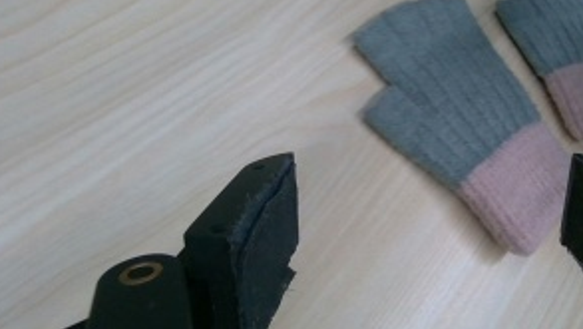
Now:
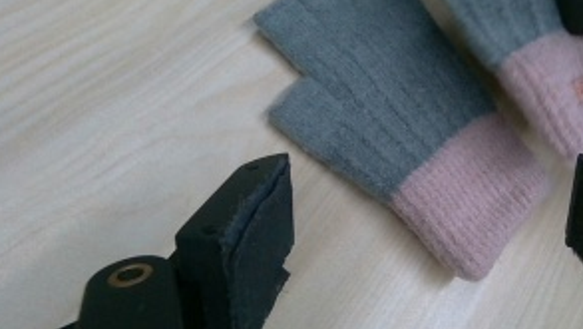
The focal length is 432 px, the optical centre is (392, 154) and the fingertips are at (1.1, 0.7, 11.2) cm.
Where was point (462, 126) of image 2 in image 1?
[515, 132]
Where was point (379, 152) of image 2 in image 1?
[450, 149]
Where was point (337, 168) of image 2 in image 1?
[417, 160]
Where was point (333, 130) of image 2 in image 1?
[414, 129]
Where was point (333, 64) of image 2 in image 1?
[413, 76]
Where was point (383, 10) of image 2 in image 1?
[451, 34]
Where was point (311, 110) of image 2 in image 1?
[397, 112]
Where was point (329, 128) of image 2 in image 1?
[411, 127]
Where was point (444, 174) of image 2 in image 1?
[502, 169]
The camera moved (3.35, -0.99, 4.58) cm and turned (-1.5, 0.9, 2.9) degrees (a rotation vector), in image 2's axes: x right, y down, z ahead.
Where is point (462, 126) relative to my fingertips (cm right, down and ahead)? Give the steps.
In image 1: (515, 132)
Lens distortion: small
Without the rotation = (515, 132) rotated by (1.5, -0.9, -2.9) degrees = (506, 115)
Disparity in x = 506 - 462 = 44 px
Pixels from centre = 506 - 392 = 114 px
Depth = (focal length * move right - pixels from centre * move ahead) / disparity = (432 * 3.35 - 114 * 4.58) / 44 = (1447.2 - 522.12) / 44 = 925.08 / 44 = 21.0 cm
Right of the camera = (x - centre x) * depth / focal length = (462 - 392) * 21.0 / 432 = 3.4 cm
Down from the camera = (y - centre y) * depth / focal length = (126 - 154) * 21.0 / 432 = -1.4 cm
From the fingertips = (right, down, depth) - fingertips = (3.4, -1.4, 21.0) - (1.1, 0.7, 11.2) = (2.3, -2.1, 9.8) cm
Between the fingers? no
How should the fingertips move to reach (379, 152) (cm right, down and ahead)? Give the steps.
In image 1: (450, 149)
Lens distortion: small
Without the rotation = (450, 149) rotated by (1.5, -0.9, -2.9) degrees = (443, 135)
Disparity in x = 443 - 379 = 64 px
Pixels from centre = 443 - 392 = 51 px
Depth = (focal length * move right - pixels from centre * move ahead) / disparity = (432 * 3.35 - 51 * 4.58) / 64 = (1447.2 - 233.58) / 64 = 1213.62 / 64 = 19.0 cm
Right of the camera = (x - centre x) * depth / focal length = (379 - 392) * 19.0 / 432 = -0.6 cm
Down from the camera = (y - centre y) * depth / focal length = (152 - 154) * 19.0 / 432 = -0.1 cm
From the fingertips = (right, down, depth) - fingertips = (-0.6, -0.1, 19.0) - (1.1, 0.7, 11.2) = (-1.7, -0.8, 7.8) cm
Between the fingers? no
